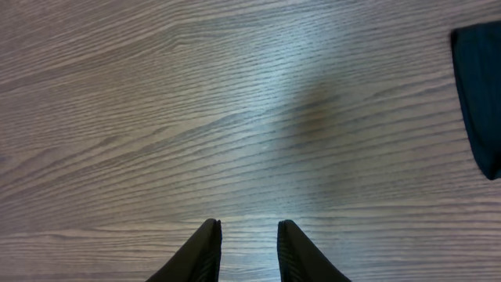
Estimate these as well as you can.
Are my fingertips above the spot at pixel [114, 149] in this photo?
no

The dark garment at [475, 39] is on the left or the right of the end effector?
right

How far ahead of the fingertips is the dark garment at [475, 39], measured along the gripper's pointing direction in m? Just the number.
0.156

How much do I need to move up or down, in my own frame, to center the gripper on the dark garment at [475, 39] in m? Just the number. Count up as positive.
+0.060

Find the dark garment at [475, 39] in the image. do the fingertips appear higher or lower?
lower

